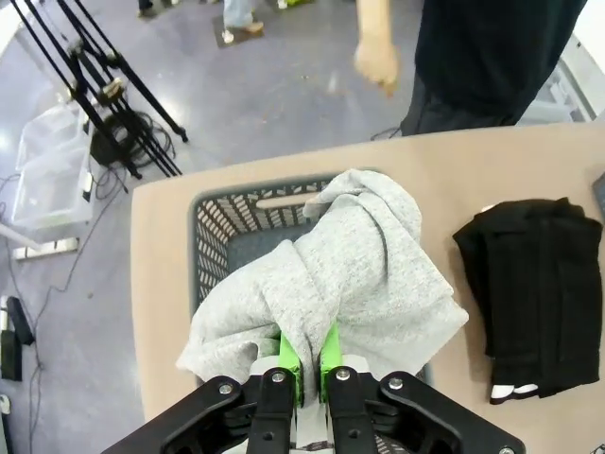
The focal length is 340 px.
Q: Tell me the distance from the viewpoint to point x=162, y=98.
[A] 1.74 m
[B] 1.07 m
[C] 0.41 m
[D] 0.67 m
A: [A] 1.74 m
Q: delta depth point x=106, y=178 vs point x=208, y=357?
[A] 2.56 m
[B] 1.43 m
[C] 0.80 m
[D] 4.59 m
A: [B] 1.43 m
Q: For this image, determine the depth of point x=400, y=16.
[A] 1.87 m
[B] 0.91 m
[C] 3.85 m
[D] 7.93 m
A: [A] 1.87 m
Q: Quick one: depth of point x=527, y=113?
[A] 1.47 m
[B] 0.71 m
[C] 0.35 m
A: [A] 1.47 m
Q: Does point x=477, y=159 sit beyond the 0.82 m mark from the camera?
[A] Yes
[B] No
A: [B] No
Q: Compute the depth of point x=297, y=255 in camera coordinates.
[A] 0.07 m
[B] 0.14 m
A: [B] 0.14 m
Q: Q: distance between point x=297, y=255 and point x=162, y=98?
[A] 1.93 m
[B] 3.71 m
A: [A] 1.93 m
